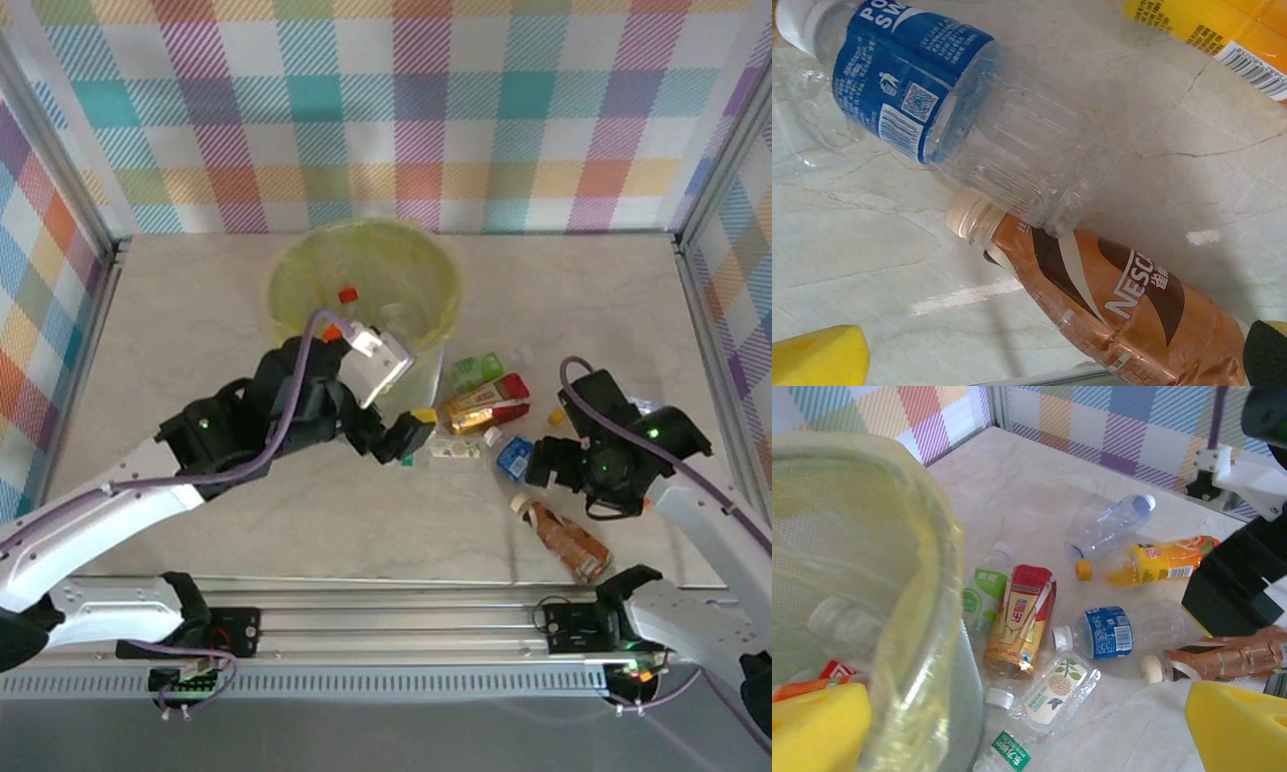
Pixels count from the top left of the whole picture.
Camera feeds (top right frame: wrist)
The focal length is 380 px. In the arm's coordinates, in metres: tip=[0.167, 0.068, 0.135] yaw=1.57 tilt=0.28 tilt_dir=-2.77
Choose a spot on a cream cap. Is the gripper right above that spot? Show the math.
Cream cap: pixel (975, 220)
Going straight down, the gripper lands at: (1075, 232)
Error right in the picture ≈ -0.050 m
Error up in the picture ≈ 0.006 m
Picture right, in the arm's axes = (cos(yaw), sin(yaw)) = (cos(1.57), sin(1.57)) = (0.001, 1.000)
Picture up, in the arm's axes = (-sin(yaw), cos(yaw)) = (-1.000, 0.001)
Move = error right × picture right + error up × picture up = -0.050 × (0.001, 1.000) + 0.006 × (-1.000, 0.001) = (-0.006, -0.050) m
New position = tip + move = (0.167, 0.068) + (-0.006, -0.050) = (0.161, 0.018) m
Length of the move = √((-0.006)² + (-0.050)²) = 0.050 m
Lined up (within 0.02 m)? 0.050 ≥ 0.02, so no
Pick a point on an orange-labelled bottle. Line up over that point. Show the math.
Orange-labelled bottle: pixel (1248, 23)
Going straight down, the gripper lands at: (1075, 232)
Error right in the picture ≈ 0.064 m
Error up in the picture ≈ 0.088 m
Picture right, in the arm's axes = (cos(yaw), sin(yaw)) = (cos(1.57), sin(1.57)) = (0.001, 1.000)
Picture up, in the arm's axes = (-sin(yaw), cos(yaw)) = (-1.000, 0.001)
Move = error right × picture right + error up × picture up = 0.064 × (0.001, 1.000) + 0.088 × (-1.000, 0.001) = (-0.088, 0.064) m
New position = tip + move = (0.167, 0.068) + (-0.088, 0.064) = (0.079, 0.132) m
Length of the move = √((-0.088)² + 0.064²) = 0.109 m
Lined up already (within 0.02 m)? 0.109 ≥ 0.02, so no
